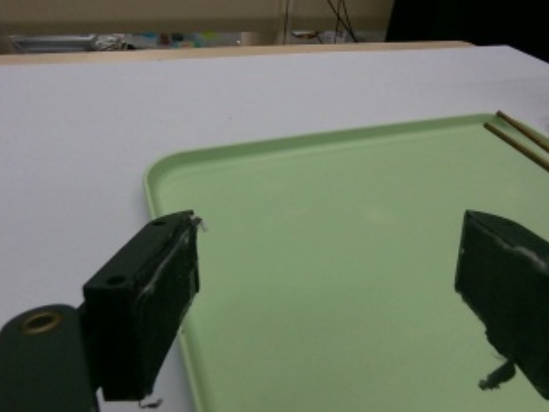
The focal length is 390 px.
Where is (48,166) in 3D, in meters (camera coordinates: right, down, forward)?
(-0.166, -0.029, 0.294)

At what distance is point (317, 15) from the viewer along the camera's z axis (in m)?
1.640

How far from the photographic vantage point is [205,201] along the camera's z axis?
0.890ft

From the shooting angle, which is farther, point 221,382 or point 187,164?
point 187,164

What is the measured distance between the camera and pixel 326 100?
419 millimetres

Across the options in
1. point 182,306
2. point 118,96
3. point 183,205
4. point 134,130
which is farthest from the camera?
point 118,96

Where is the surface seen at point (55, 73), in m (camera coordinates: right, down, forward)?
(-0.231, -0.140, 0.423)

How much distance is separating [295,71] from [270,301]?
343 millimetres

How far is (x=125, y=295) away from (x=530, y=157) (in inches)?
15.70

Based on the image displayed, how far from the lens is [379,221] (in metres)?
0.269

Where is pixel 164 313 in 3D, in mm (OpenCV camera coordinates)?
(-22, 22, 79)

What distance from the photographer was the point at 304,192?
287 mm

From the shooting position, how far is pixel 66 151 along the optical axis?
0.310m

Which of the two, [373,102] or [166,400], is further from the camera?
[373,102]

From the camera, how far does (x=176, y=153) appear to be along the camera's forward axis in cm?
29.7

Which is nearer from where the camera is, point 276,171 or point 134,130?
point 276,171

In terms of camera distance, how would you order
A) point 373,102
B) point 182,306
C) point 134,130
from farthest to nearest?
point 373,102 > point 134,130 > point 182,306

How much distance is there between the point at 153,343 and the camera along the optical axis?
0.074 metres

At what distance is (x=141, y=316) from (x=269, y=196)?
214 millimetres

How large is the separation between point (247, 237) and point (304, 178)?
7.8 cm

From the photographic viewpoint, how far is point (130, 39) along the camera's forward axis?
1.571m

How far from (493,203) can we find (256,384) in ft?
0.762

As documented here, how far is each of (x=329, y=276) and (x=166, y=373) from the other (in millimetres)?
102
